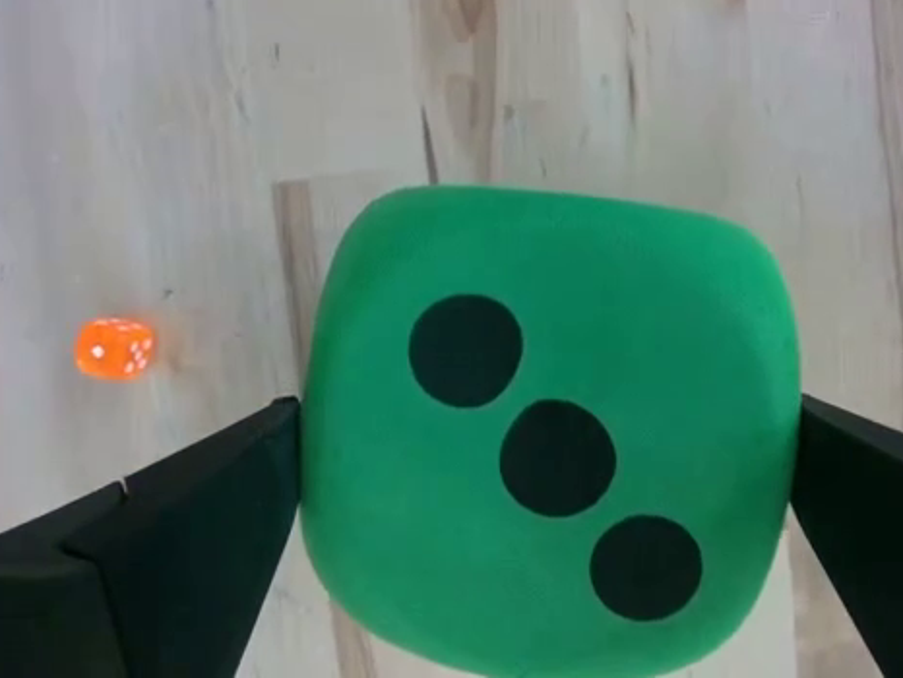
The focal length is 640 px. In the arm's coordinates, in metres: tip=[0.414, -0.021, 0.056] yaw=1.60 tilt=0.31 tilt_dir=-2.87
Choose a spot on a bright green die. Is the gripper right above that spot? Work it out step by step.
Bright green die: pixel (547, 369)
Where the gripper would land: (558, 435)
Error right in the picture ≈ -0.002 m
Error up in the picture ≈ 0.013 m
Picture right, in the arm's axes = (cos(yaw), sin(yaw)) = (cos(1.60), sin(1.60)) = (-0.029, 1.000)
Picture up, in the arm's axes = (-sin(yaw), cos(yaw)) = (-1.000, -0.029)
Move = error right × picture right + error up × picture up = -0.002 × (-0.029, 1.000) + 0.013 × (-1.000, -0.029) = (-0.013, -0.002) m
Target = tip + move = (0.414, -0.021) + (-0.013, -0.002) = (0.401, -0.023) m
Length of the move = √((-0.013)² + (-0.002)²) = 0.013 m
Lined up (within 0.02 m)? 0.013 < 0.02, so yes
